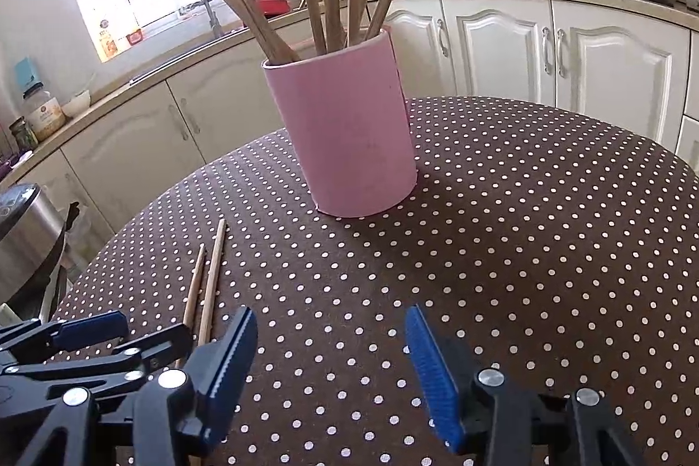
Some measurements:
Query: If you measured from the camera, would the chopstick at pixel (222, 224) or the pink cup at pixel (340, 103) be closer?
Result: pink cup
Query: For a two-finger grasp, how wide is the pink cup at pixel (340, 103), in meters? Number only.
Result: 0.07
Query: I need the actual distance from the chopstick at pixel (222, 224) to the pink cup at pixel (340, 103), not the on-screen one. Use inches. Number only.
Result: 5
